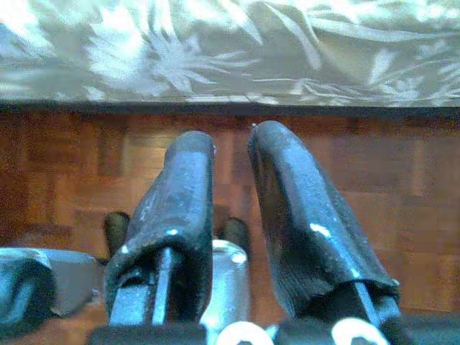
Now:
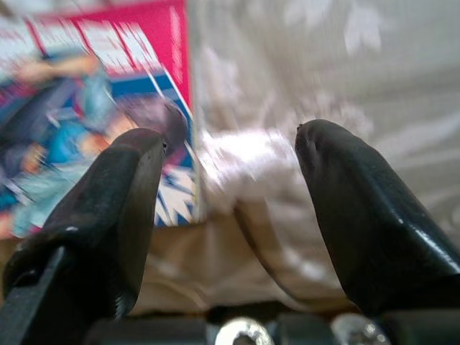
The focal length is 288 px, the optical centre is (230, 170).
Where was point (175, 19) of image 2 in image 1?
out of view
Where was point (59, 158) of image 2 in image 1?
out of view
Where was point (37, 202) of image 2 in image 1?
out of view
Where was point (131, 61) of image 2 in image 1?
out of view
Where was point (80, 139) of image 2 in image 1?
out of view
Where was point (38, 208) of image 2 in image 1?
out of view
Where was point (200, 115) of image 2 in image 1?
out of view
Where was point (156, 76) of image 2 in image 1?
out of view
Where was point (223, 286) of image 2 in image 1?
out of view
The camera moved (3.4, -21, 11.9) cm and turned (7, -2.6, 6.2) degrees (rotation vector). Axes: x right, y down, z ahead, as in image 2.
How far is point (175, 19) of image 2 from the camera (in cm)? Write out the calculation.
Match in image 1: out of view, so can't triangulate
Depth by eye ≈ 17.2 cm
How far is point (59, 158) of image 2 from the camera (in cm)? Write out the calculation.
Match in image 1: out of view, so can't triangulate
Depth by eye ≈ 16.2 cm
